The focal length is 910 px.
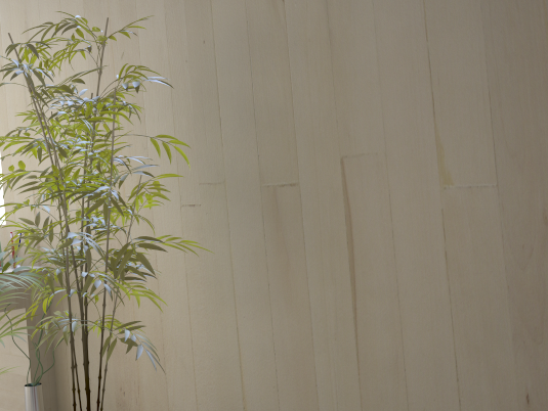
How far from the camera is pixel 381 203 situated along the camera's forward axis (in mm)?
2877

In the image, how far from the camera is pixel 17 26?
168 inches

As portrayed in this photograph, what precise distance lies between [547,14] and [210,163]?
4.56ft

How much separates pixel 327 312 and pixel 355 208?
0.38 m

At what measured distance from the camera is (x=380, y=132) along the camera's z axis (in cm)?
286

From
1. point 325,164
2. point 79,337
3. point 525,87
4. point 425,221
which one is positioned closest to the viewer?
point 525,87

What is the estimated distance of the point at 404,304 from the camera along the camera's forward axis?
9.36 feet

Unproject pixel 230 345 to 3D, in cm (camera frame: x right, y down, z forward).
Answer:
(-16, 52, 341)

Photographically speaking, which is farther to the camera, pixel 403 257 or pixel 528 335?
pixel 403 257

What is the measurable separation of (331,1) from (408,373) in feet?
3.94

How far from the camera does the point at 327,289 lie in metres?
3.06

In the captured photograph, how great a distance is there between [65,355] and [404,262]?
2001 mm

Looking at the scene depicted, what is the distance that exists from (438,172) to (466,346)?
0.51 meters

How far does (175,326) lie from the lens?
3.62 m

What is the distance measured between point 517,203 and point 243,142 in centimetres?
107

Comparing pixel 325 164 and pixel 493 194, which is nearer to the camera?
pixel 493 194

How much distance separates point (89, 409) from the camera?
10.3 feet

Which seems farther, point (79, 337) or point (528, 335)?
point (79, 337)

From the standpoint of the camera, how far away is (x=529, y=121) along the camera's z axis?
8.27 feet

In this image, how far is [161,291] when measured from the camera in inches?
144

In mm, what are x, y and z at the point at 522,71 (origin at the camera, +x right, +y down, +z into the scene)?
(669, -366, 2518)

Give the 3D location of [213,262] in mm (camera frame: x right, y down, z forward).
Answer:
(-230, 214, 3437)

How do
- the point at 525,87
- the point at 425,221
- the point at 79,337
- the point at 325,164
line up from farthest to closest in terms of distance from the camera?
the point at 79,337, the point at 325,164, the point at 425,221, the point at 525,87
